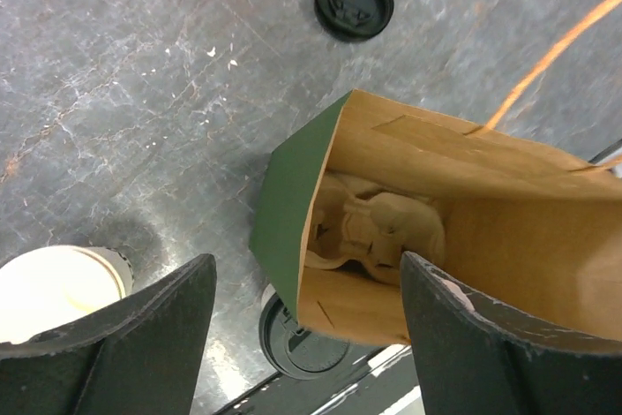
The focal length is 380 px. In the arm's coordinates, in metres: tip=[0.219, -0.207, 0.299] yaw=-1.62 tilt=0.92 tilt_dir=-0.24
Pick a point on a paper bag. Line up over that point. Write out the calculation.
Paper bag: pixel (558, 233)
Where the gripper would land: (250, 234)
Error right in the image ≈ 0.216 m
Error up in the image ≈ 0.004 m
Image right, in the arm's axes = (cos(yaw), sin(yaw)) = (cos(-1.62), sin(-1.62)) = (-0.049, -0.999)
Image up, in the arm's axes = (-sin(yaw), cos(yaw)) = (0.999, -0.049)
Move = error right × image right + error up × image up = 0.216 × (-0.049, -0.999) + 0.004 × (0.999, -0.049) = (-0.007, -0.216) m
New position = tip + move = (0.219, -0.207) + (-0.007, -0.216) = (0.212, -0.423) m
Distance to move = √((-0.007)² + (-0.216)²) = 0.216 m
Lined up before the move (within 0.02 m)? 0.216 ≥ 0.02, so no
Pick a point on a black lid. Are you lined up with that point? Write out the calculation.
Black lid: pixel (353, 19)
Where the gripper would land: (250, 234)
Error right in the image ≈ 0.116 m
Error up in the image ≈ 0.241 m
Image right, in the arm's axes = (cos(yaw), sin(yaw)) = (cos(-1.62), sin(-1.62)) = (-0.049, -0.999)
Image up, in the arm's axes = (-sin(yaw), cos(yaw)) = (0.999, -0.049)
Move = error right × image right + error up × image up = 0.116 × (-0.049, -0.999) + 0.241 × (0.999, -0.049) = (0.235, -0.128) m
New position = tip + move = (0.219, -0.207) + (0.235, -0.128) = (0.454, -0.335) m
Distance to move = √(0.235² + (-0.128)²) = 0.268 m
Lined up (within 0.02 m)? 0.268 ≥ 0.02, so no
